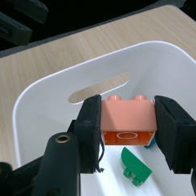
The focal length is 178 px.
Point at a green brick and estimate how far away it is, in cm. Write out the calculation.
Pixel: (136, 167)
Endpoints: (121, 156), (146, 181)
Size in pixels = sqrt((146 - 121)^2 + (181 - 156)^2) = 35 px
Actual size: about 4.3 cm
Depth = focal length * actual size / size in pixels = 178 * 4.3 / 35 = 21.9 cm
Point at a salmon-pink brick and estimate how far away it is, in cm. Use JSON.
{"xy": [127, 121], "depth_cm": 9.6}
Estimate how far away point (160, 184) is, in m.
0.247
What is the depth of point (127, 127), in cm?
9.4
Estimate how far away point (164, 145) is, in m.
0.084
